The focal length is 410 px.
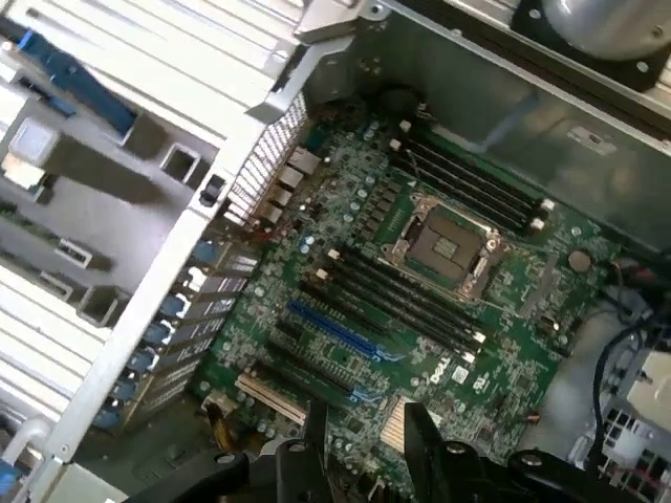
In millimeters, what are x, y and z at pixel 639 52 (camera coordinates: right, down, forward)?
(298, -200, 401)

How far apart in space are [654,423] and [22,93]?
2.073ft

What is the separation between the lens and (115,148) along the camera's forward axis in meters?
0.414

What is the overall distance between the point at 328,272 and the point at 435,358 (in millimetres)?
125

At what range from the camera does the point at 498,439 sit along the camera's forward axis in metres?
0.364

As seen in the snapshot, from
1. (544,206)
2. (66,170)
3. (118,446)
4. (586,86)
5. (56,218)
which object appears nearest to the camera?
(586,86)

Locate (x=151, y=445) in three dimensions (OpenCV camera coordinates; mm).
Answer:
(-128, 132, 285)

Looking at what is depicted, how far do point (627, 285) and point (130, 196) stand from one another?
479 millimetres

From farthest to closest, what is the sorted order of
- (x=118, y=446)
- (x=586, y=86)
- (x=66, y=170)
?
(x=66, y=170), (x=118, y=446), (x=586, y=86)

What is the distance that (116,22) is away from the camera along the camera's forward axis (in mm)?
437

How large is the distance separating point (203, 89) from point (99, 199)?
15.6 centimetres

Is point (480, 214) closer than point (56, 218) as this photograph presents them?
Yes

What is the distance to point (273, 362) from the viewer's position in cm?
38.0

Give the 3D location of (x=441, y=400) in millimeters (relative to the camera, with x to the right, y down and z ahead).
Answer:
(96, 130, 370)

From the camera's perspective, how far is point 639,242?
1.212ft

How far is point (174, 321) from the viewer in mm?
273

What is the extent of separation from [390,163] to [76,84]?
263 mm

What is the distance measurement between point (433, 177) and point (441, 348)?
0.519 feet

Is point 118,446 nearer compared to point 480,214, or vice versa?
point 118,446

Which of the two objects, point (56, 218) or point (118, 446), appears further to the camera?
point (56, 218)

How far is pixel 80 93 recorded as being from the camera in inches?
12.29

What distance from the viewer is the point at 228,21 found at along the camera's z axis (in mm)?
437

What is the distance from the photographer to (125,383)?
10.23 inches
